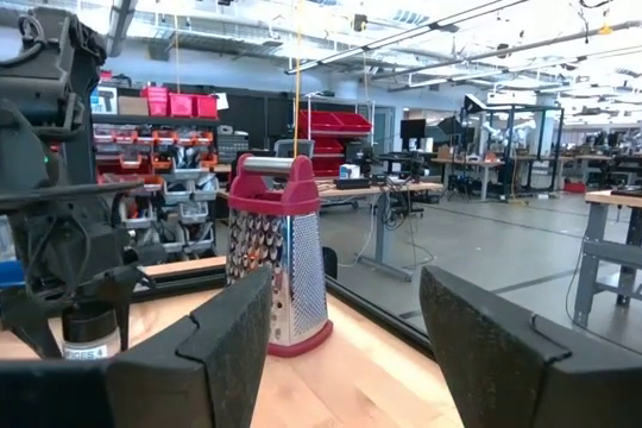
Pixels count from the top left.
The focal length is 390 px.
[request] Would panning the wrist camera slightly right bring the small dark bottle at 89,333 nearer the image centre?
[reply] no
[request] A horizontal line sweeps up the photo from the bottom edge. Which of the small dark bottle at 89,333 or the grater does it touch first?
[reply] the small dark bottle
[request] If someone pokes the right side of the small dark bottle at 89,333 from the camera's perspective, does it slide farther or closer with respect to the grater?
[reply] farther
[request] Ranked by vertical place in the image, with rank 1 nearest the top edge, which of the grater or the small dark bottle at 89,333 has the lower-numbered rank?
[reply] the grater
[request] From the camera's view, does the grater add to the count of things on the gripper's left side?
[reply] yes
